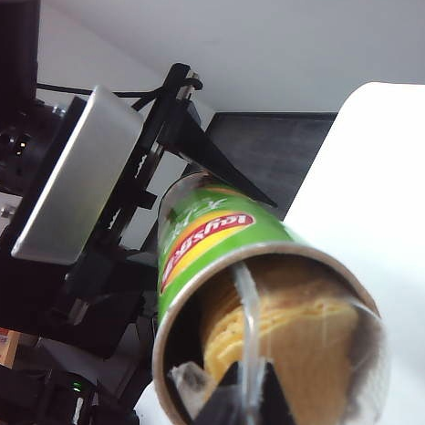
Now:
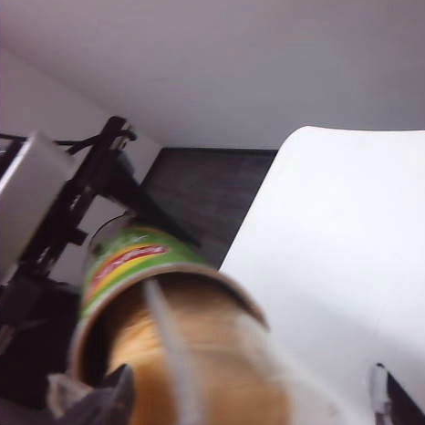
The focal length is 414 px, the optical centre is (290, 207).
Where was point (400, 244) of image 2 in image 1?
out of view
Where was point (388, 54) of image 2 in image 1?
out of view
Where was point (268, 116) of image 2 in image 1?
[323, 76]
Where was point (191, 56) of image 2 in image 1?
[244, 15]
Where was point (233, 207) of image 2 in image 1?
[286, 172]
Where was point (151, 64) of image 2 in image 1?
[205, 26]
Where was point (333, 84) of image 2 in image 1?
[394, 38]
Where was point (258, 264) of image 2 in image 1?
[318, 230]
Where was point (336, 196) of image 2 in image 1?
[404, 159]
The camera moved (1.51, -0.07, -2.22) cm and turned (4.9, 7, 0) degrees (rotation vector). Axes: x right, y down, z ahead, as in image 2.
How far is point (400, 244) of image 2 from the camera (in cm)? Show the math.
In image 1: out of view, so can't triangulate
Estimated depth ≈ 43.8 cm
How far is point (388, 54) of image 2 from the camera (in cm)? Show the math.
In image 1: out of view, so can't triangulate
Estimated depth ≈ 98.6 cm
